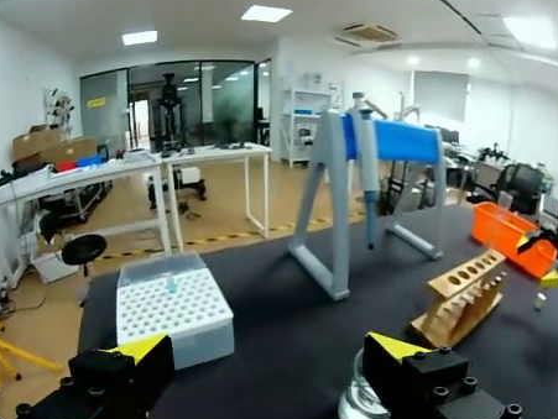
pixel (356, 402)–pixel (392, 207) distance (m): 2.7
estimated depth of pixel (480, 276) (m): 0.3
pixel (71, 73) depth value (m): 3.4
pixel (251, 40) camera range (m): 4.5
